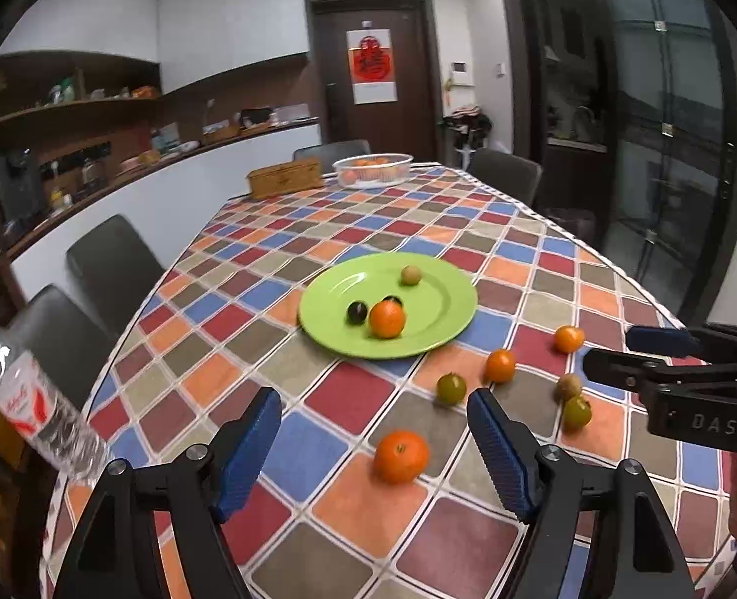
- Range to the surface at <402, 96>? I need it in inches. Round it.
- Looks like 82 in.
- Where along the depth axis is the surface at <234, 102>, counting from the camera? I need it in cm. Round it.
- 173 cm, roughly.
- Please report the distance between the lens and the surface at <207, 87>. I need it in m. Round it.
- Around 1.59 m.
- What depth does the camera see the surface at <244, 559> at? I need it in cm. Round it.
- About 15 cm from the camera.
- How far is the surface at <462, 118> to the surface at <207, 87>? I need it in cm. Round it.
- 188 cm
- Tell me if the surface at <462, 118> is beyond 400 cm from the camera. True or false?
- false
